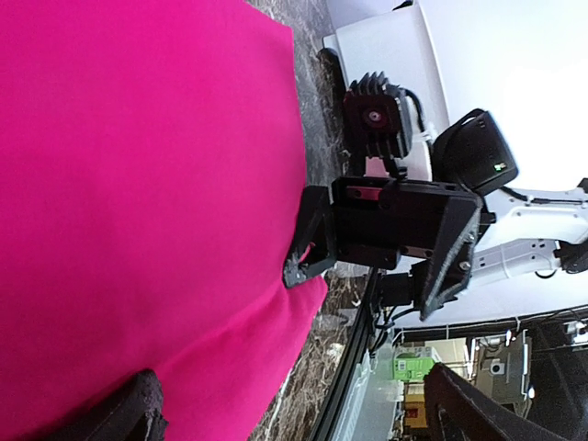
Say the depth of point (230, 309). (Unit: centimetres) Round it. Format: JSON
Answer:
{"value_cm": 14}
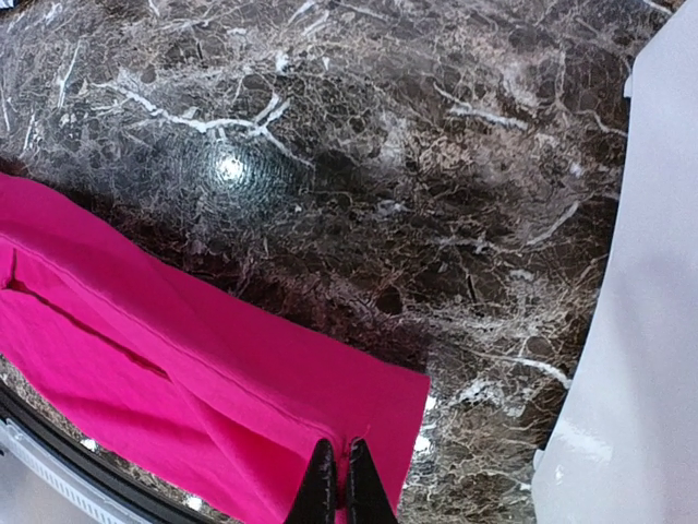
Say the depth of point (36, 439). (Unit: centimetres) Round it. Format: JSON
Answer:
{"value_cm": 33}
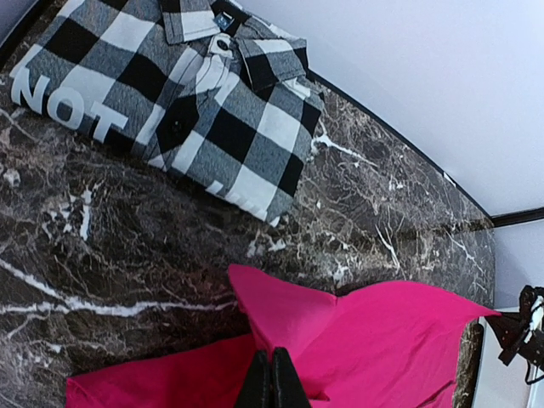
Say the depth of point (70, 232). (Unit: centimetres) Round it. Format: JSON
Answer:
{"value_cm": 19}
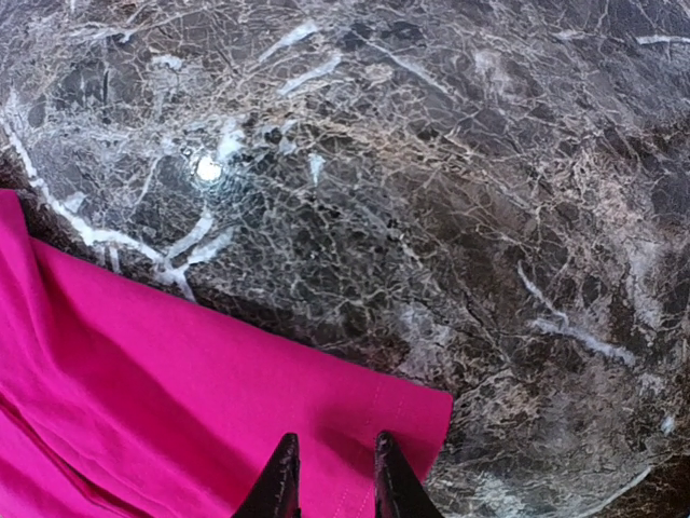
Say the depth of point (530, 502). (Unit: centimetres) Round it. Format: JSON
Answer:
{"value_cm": 10}
